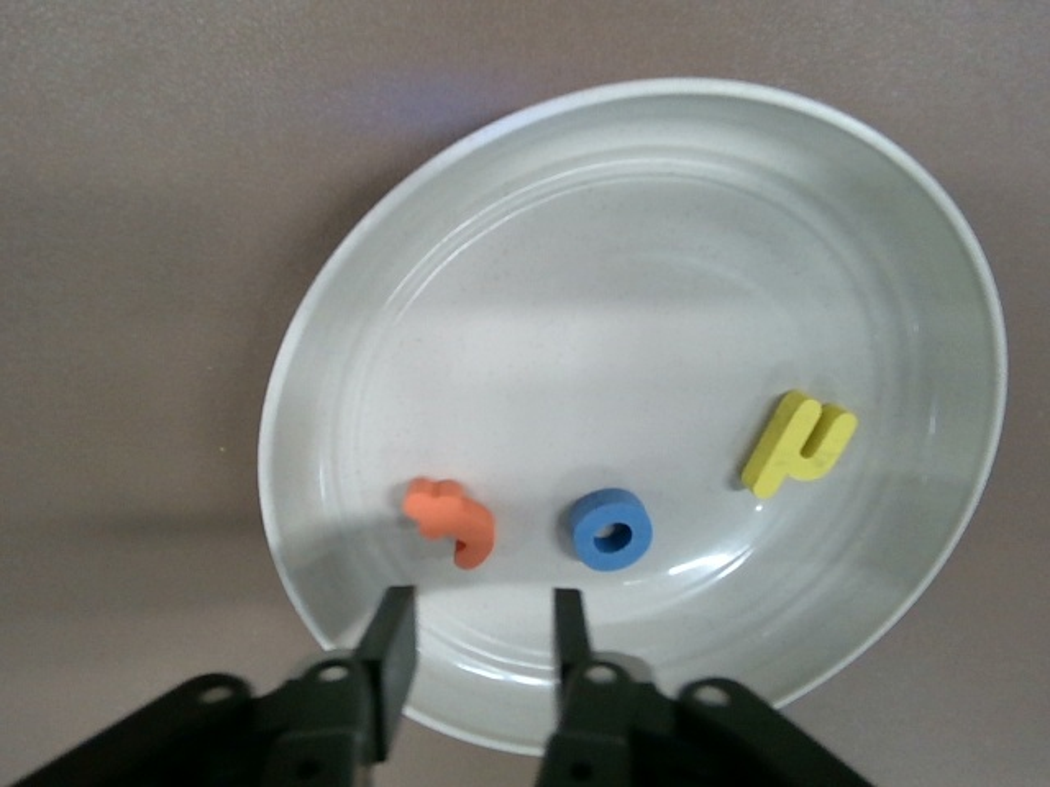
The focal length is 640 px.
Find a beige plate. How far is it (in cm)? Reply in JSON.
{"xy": [542, 279], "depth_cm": 16.4}
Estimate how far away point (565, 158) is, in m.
0.147
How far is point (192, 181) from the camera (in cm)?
15.0
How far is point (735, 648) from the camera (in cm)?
21.4
